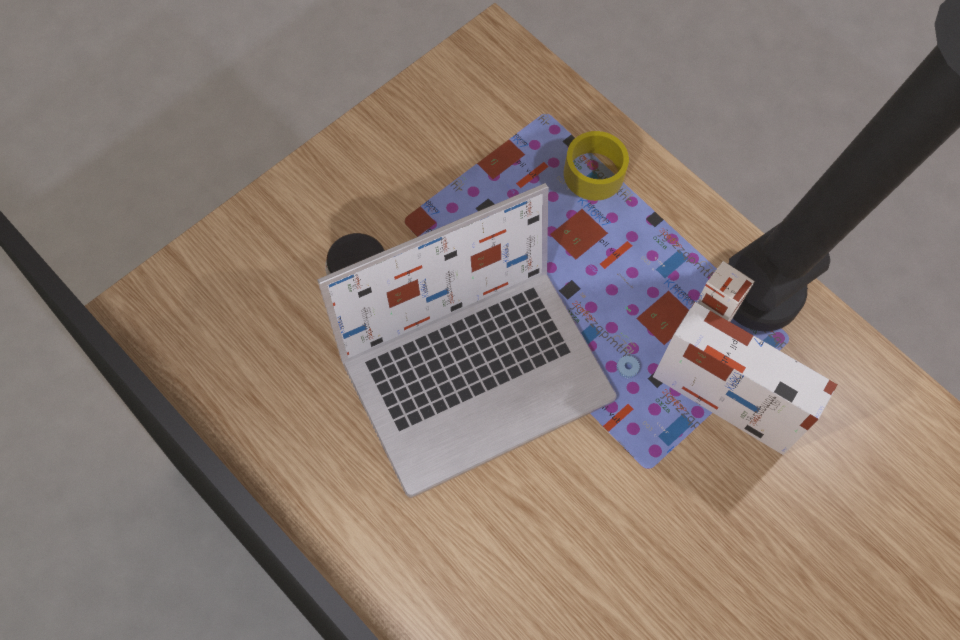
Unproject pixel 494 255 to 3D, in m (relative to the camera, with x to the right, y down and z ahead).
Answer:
(0.019, -0.087, 1.466)

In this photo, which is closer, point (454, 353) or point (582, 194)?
point (454, 353)

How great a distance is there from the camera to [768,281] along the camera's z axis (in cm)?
143.7

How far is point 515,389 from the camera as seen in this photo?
58.74 inches

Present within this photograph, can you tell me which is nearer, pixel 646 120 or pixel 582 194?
pixel 582 194

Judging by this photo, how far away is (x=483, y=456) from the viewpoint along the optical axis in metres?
1.452

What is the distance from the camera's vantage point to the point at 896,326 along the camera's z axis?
94.03 inches

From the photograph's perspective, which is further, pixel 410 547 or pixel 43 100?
pixel 43 100

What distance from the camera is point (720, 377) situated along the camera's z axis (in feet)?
4.601

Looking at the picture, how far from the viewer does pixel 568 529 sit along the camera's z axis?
1.429 metres

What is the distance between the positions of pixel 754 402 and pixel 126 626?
131.8 cm

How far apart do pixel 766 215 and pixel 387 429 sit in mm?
1346

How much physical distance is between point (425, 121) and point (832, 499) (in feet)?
2.654

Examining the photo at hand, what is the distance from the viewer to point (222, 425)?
1.470 meters

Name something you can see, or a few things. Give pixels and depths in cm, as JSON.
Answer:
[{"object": "laptop", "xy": [463, 343], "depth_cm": 151.6}, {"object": "box", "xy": [743, 379], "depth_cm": 137.0}]

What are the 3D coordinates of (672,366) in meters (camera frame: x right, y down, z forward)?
(0.257, 0.062, 1.457)

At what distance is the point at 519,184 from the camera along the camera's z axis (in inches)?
64.47

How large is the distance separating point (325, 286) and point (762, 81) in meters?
1.653
